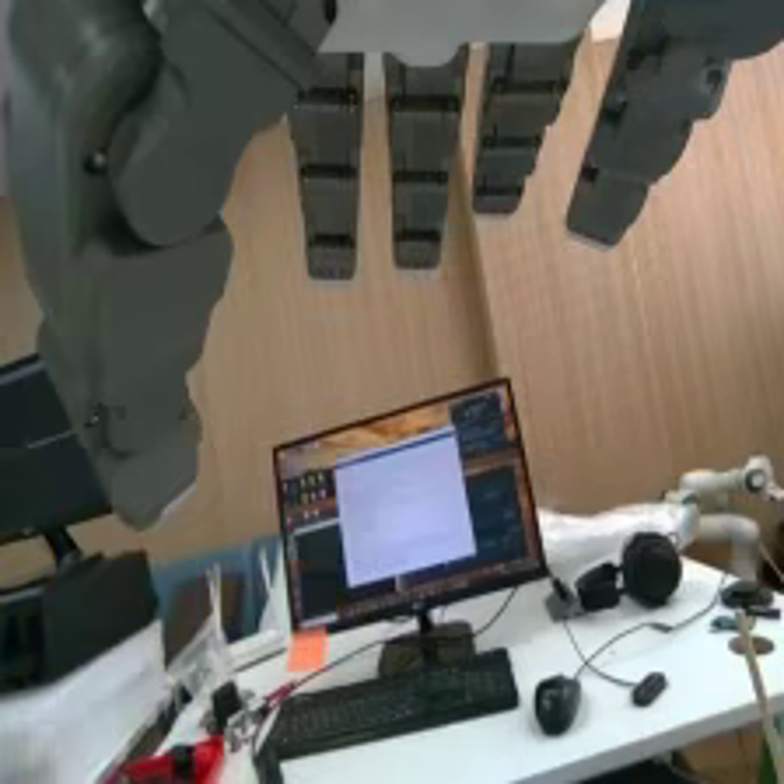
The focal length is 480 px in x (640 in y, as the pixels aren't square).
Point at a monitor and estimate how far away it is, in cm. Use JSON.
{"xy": [407, 509], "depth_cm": 99.8}
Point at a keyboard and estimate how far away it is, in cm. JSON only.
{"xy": [393, 705], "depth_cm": 80.6}
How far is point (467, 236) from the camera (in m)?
2.731
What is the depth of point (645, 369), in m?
2.512
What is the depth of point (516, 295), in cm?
246.7
